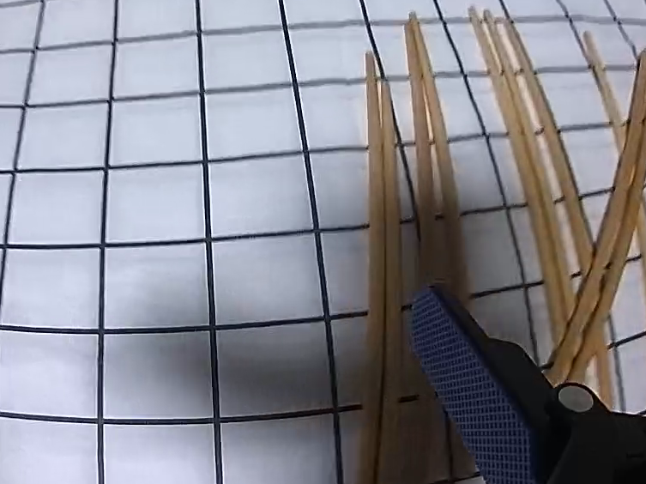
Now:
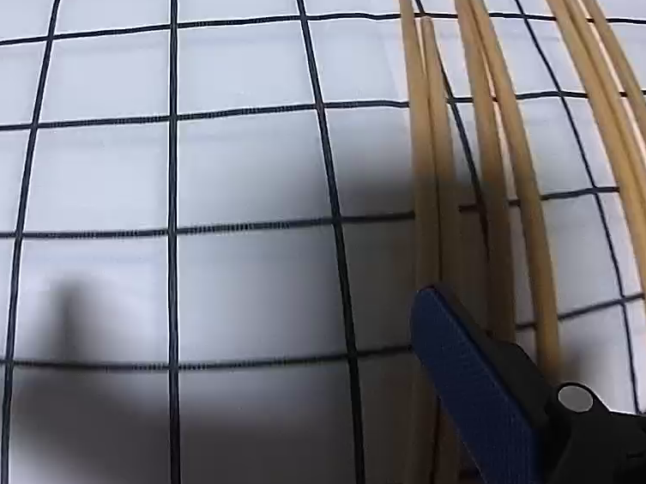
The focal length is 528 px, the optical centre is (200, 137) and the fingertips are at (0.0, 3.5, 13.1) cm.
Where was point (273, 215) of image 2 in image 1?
[271, 228]
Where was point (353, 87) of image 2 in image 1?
[330, 137]
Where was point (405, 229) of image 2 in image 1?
[362, 236]
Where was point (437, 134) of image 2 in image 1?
[388, 170]
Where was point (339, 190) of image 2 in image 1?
[318, 210]
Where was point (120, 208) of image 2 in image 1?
[173, 226]
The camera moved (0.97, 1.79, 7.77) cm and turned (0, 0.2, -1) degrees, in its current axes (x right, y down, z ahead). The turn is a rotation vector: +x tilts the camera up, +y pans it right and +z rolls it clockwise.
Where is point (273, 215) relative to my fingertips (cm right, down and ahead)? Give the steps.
In image 1: (271, 228)
Lens distortion: too large to triangulate
Depth ≈ 15.1 cm
Right of the camera = (x − centre x) × depth / focal length = (273 − 200) × 15.1 / 528 = 2.1 cm
Down from the camera = (y − centre y) × depth / focal length = (215 − 137) × 15.1 / 528 = 2.2 cm
Offset = (right, down, depth) − fingertips = (2.1, 2.2, 15.1) − (0.0, 3.5, 13.1) = (2.1, -1.3, 2.0) cm
Would closing now pinch that exact spot? no
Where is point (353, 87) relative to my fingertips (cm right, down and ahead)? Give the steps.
In image 1: (330, 137)
Lens distortion: small
With the camera's turn undone = (330, 137) rotated by (0, -0.2, 1) degrees = (328, 139)
Disparity in y = 139 − 87 = 52 px
Pixels from centre = 139 − 137 = 2 px
Depth = (focal length × move down − pixels from centre × move ahead) / disparity = (528 × 1.79 − 2 × 7.77) / 52 = (945.12 − 15.54) / 52 = 929.58 / 52 = 17.9 cm
Right of the camera ≈ 5.4 cm
Down from the camera ≈ -1.8 cm
Offset = (right, down, depth) − fingertips = (5.4, -1.8, 17.9) − (0.0, 3.5, 13.1) = (5.4, -5.3, 4.8) cm
Would closing now pinch that exact spot? no
